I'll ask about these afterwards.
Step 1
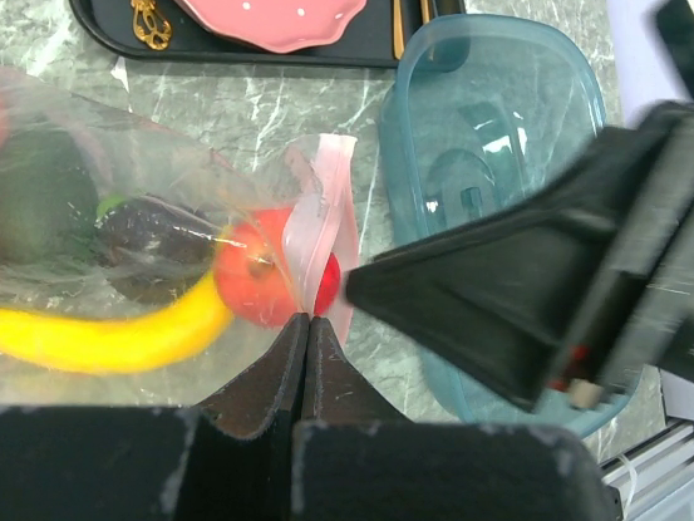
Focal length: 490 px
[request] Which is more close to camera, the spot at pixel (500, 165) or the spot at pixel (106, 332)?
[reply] spot at pixel (106, 332)
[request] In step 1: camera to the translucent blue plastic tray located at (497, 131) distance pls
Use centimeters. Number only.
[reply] 51.6
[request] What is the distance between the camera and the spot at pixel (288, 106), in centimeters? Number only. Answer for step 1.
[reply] 39.4
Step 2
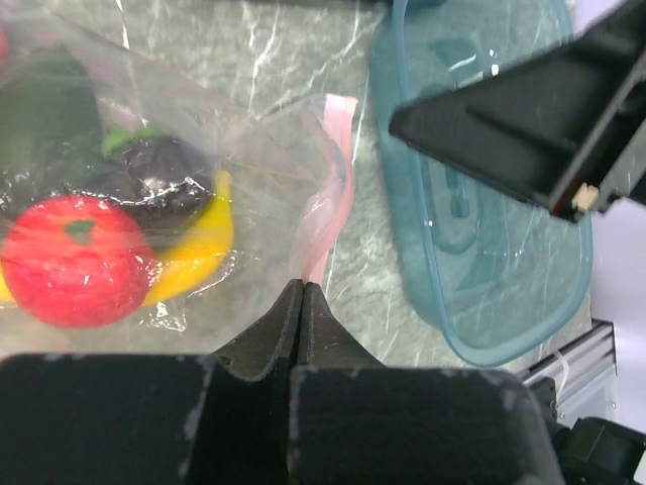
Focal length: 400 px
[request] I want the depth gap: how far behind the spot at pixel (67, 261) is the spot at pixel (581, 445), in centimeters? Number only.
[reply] 20.6
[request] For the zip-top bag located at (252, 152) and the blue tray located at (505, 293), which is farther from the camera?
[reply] blue tray
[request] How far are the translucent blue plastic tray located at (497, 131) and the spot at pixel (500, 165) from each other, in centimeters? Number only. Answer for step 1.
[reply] 3.6
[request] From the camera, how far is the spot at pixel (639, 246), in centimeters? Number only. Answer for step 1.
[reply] 14.2
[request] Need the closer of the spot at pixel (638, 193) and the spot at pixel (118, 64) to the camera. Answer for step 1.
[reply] spot at pixel (638, 193)
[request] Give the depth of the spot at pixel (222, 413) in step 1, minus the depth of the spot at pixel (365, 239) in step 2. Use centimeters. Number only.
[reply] -29.8
